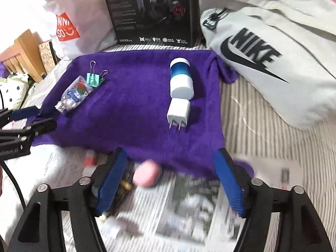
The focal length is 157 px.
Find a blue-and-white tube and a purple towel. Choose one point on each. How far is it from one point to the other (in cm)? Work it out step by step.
Blue-and-white tube: pixel (180, 82), depth ≈ 22.8 cm
Purple towel: pixel (137, 120), depth ≈ 23.7 cm
Gap in the image plane ≈ 8.7 cm
Depth gap = 23.7 - 22.8 = 0.9 cm
Total distance = √(gap in the image plane² + depth gap²) = √(8.7² + 0.9²) = 8.7 cm
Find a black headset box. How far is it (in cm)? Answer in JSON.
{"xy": [150, 0], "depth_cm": 28.0}
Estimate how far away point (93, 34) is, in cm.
34.3
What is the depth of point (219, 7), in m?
0.252
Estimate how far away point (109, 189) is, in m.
0.076
